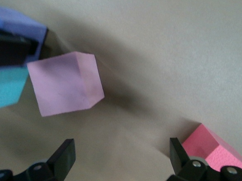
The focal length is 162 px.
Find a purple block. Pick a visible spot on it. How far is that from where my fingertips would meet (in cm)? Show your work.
Where the fingertips would meet: at (122, 140), depth ~ 16.4 cm
Purple block: at (66, 87), depth ~ 16.4 cm
Ahead = object depth - fingertip depth = 16.4 - 16.4 = 0.0 cm
Right of the fingertips ~ -5.8 cm
Down from the fingertips ~ -5.4 cm
Total distance = sqrt(ahead**2 + right**2 + down**2) = sqrt(0.0**2 + (-5.8)**2 + (-5.4)**2) = 7.9 cm
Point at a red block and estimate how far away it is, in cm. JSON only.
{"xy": [216, 153], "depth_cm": 16.5}
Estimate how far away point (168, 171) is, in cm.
23.6
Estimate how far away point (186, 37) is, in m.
0.208
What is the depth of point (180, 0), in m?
0.202
